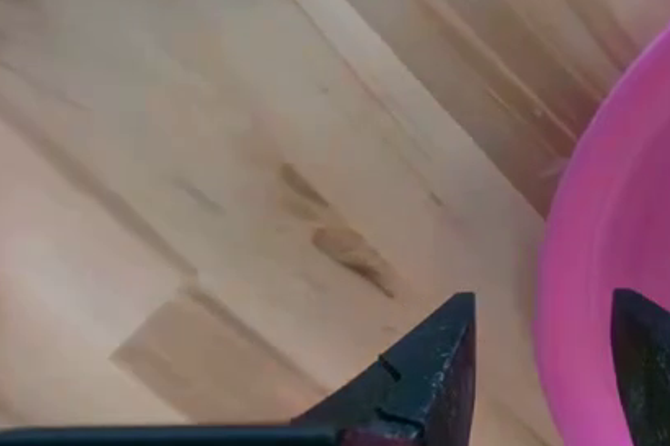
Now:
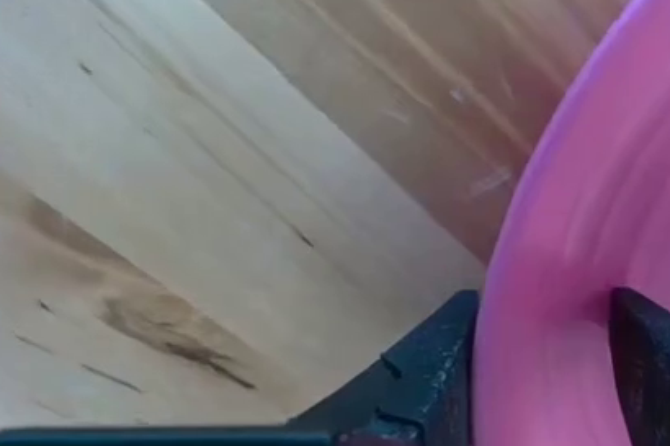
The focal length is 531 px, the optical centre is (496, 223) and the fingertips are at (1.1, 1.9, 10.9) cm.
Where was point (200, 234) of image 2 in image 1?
[375, 192]
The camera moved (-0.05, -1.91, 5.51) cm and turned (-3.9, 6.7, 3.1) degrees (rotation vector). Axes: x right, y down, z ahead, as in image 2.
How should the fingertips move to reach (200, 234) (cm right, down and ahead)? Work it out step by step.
Match in image 1: (375, 192)
Lens distortion: small
Corrected for the turn = (375, 192) rotated by (3.9, -6.7, -3.1) degrees = (304, 162)
Shift in x = 304 - 200 = 104 px
Pixels from centre = 304 - 496 = -192 px
Depth = (focal length × move right - pixels from centre × move ahead) / shift = (531 × (-0.05) - (-192) × 5.51) / 104 = (-26.55 - (-1057.92)) / 104 = 1031.37 / 104 = 9.9 cm
Right of the camera = (x - centre x) × depth / focal length = (200 - 496) × 9.9 / 531 = -5.5 cm
Down from the camera = (y - centre y) × depth / focal length = (234 - 223) × 9.9 / 531 = 0.2 cm
From the fingertips = (right, down, depth) - fingertips = (-5.5, 0.2, 9.9) - (1.1, 1.9, 10.9) = (-6.6, -1.7, -1.0) cm
Between the fingers? no
